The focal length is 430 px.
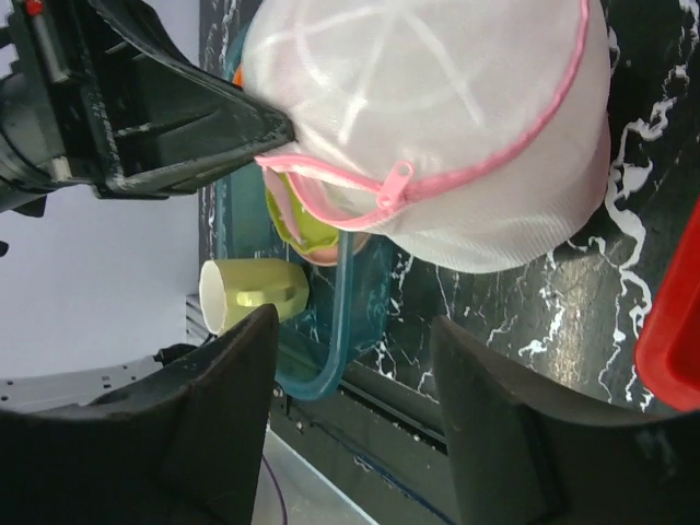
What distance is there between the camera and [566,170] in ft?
0.68

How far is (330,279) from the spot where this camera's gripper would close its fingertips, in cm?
34.7

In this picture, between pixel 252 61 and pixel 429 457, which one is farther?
pixel 429 457

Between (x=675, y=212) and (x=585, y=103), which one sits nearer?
(x=585, y=103)

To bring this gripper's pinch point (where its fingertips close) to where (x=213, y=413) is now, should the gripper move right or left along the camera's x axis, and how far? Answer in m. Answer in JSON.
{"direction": "left", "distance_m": 0.026}

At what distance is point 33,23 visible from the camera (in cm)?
18.4

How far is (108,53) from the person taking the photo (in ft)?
0.62

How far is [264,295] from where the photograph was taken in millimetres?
433

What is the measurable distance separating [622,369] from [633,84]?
17.4cm

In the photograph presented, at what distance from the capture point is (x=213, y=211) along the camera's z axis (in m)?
0.75

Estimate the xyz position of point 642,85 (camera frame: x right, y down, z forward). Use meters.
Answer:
(0.170, -0.107, 0.250)

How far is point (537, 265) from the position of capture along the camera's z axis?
0.31 metres

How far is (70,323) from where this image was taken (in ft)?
2.48

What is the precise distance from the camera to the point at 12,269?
0.69m

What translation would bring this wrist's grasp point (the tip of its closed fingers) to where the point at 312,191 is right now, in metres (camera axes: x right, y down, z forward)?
(-0.018, -0.054, 0.049)

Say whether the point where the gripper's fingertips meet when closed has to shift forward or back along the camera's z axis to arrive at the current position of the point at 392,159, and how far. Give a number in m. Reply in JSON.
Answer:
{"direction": "forward", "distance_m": 0.033}

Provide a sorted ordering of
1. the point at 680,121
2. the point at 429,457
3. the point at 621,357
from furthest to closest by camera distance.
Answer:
the point at 429,457, the point at 621,357, the point at 680,121

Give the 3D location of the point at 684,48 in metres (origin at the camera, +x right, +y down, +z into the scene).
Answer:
(0.182, -0.121, 0.234)

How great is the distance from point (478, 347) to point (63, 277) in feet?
2.71

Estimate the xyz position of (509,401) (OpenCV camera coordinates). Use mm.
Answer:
(27, 23, 74)

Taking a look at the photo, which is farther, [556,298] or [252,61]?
[556,298]

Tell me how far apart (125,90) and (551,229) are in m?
0.23

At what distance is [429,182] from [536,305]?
17.5 centimetres

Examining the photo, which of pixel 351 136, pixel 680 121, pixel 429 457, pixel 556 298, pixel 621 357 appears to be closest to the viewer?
pixel 351 136

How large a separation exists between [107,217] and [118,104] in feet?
2.17

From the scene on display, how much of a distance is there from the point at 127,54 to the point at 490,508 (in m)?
0.22

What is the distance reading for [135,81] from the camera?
0.636 ft
